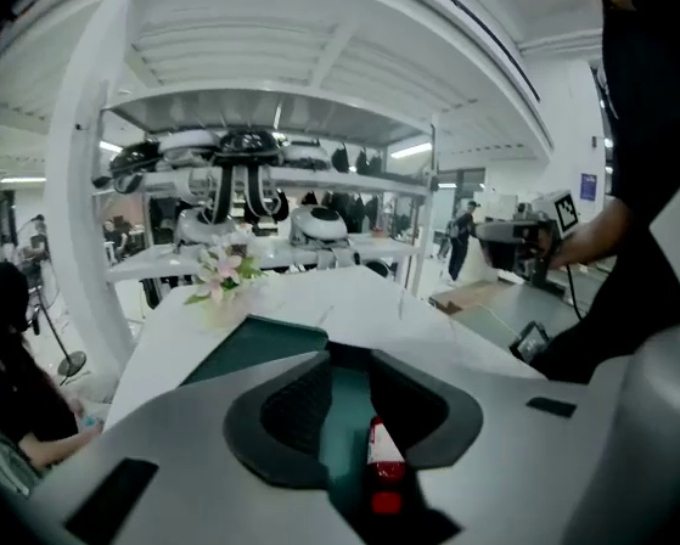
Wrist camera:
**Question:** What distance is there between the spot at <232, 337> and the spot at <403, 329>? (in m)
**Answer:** 0.338 m

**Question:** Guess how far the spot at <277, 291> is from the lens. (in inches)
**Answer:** 21.3 in

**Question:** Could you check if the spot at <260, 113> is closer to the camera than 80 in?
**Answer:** Yes

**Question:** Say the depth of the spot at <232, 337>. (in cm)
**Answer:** 24.8 cm

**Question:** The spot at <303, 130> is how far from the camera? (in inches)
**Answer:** 43.5 in

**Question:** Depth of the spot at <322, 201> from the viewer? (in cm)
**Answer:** 144.6 cm

